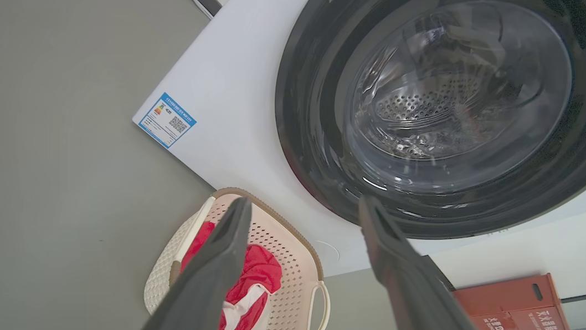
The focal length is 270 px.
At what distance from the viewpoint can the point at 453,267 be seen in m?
1.396

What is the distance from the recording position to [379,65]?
38.3 cm

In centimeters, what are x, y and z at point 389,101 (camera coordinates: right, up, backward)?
(15.7, 10.5, -43.1)

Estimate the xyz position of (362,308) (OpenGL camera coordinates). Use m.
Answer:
(0.232, -0.481, -0.885)

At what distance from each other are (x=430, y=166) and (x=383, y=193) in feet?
0.328

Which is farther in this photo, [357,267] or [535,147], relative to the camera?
[357,267]

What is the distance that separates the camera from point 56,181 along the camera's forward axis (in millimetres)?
430

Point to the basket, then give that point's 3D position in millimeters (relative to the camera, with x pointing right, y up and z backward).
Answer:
[290, 250], at (-5, -189, -596)

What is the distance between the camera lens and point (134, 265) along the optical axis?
1.519 ft

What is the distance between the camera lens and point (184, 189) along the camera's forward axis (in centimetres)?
58.3

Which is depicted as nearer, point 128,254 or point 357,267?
point 128,254

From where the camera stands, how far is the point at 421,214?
0.503 m

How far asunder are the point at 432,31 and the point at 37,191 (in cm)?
61.0

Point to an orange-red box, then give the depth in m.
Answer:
[509, 305], 1.315 m

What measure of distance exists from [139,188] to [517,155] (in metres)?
0.663

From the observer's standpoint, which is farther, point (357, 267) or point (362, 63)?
point (357, 267)

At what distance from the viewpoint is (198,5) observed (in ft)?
2.759

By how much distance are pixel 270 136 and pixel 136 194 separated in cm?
27.3

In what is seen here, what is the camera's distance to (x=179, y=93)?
0.465 m
